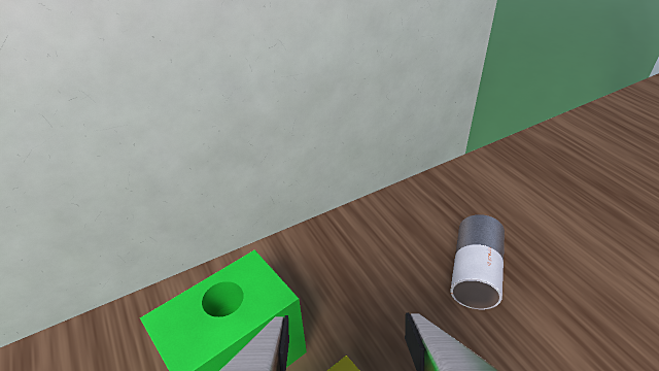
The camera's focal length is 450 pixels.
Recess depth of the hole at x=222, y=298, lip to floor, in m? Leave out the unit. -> 0.024
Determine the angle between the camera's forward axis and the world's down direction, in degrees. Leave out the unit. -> 48
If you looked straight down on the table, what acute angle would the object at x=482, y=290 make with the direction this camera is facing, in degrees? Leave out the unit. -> 20
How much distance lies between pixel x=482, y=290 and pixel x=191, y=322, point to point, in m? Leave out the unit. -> 0.183
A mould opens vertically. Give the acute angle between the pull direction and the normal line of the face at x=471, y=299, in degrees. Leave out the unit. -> 90
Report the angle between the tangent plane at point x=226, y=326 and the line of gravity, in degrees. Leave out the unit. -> 90
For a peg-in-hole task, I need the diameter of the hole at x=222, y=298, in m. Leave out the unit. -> 0.023
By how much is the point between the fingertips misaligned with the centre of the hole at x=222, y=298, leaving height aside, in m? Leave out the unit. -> 0.089
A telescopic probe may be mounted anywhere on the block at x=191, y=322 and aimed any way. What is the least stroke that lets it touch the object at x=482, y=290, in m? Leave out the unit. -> 0.104
